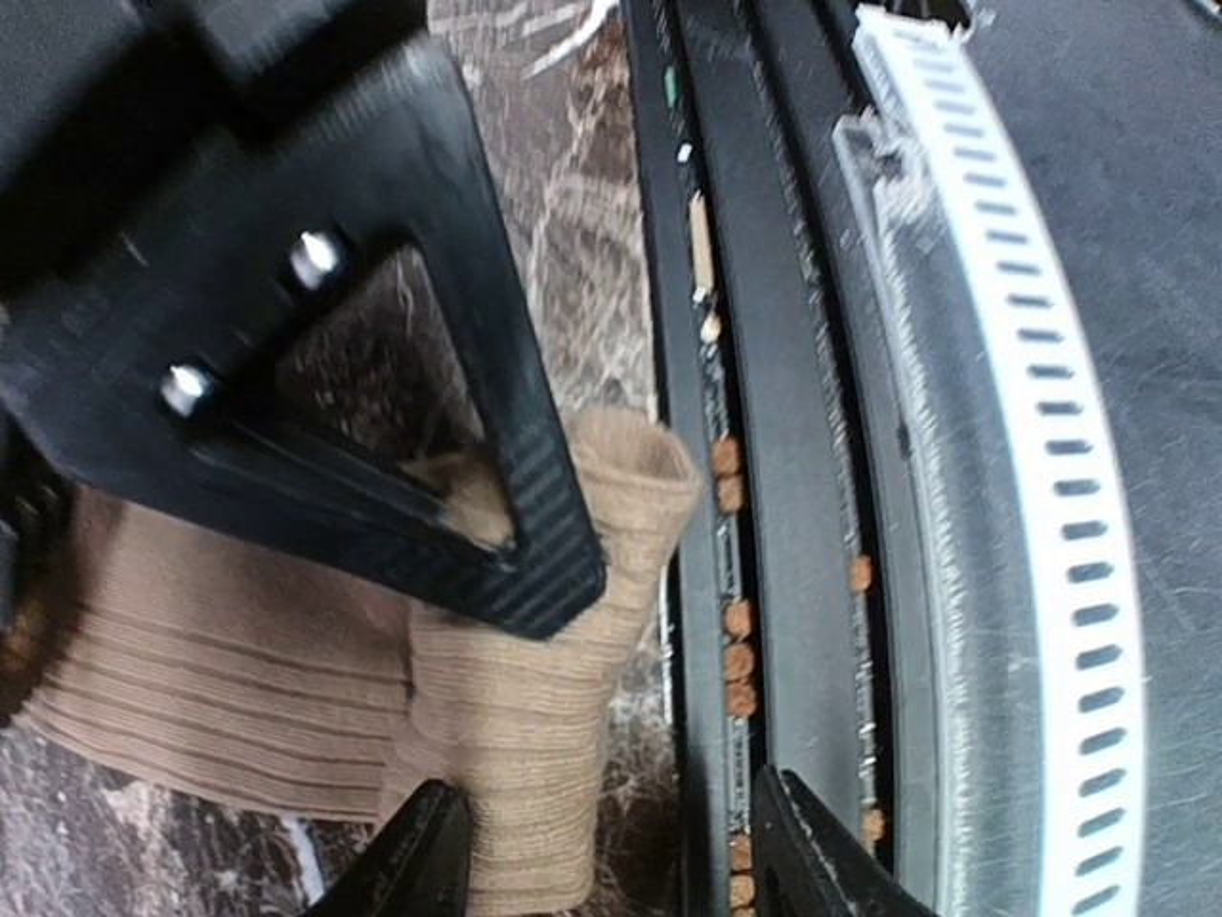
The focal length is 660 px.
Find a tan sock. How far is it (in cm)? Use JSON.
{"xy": [506, 711], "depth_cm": 9.6}
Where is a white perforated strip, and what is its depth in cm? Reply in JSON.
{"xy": [923, 77], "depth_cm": 17.9}
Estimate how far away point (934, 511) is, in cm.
13.5
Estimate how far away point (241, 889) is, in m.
0.108
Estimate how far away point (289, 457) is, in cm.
8.1
